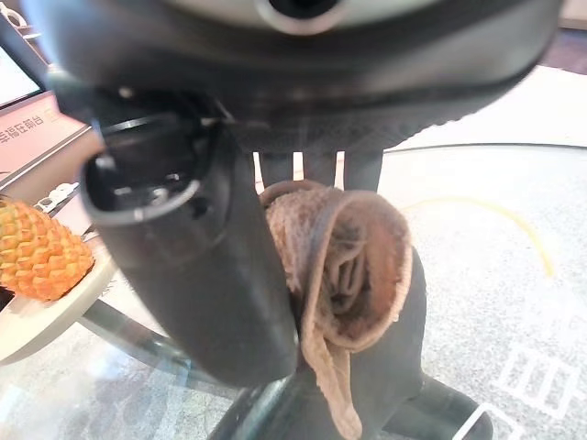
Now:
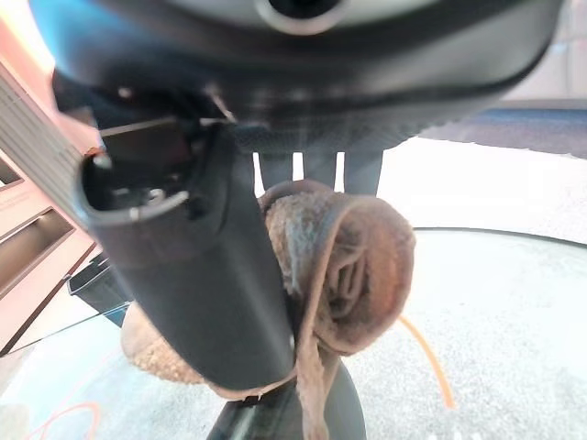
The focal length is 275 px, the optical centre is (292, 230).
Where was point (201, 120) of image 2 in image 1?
on the gripper
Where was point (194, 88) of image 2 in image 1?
on the gripper
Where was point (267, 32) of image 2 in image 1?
on the gripper
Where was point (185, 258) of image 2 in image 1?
on the gripper
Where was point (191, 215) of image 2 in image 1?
on the gripper
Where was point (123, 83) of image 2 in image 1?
on the gripper
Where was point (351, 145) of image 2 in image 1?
on the gripper
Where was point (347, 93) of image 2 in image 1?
on the gripper
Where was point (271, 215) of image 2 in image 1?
moved
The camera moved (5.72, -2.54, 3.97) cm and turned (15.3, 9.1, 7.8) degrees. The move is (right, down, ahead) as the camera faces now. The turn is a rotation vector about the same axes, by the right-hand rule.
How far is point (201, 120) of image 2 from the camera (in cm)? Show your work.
In image 1: it moves with the camera, so can't triangulate
Depth: about 5.2 cm
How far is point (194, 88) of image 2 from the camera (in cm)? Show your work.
In image 1: it moves with the camera, so can't triangulate
Depth: about 4.7 cm
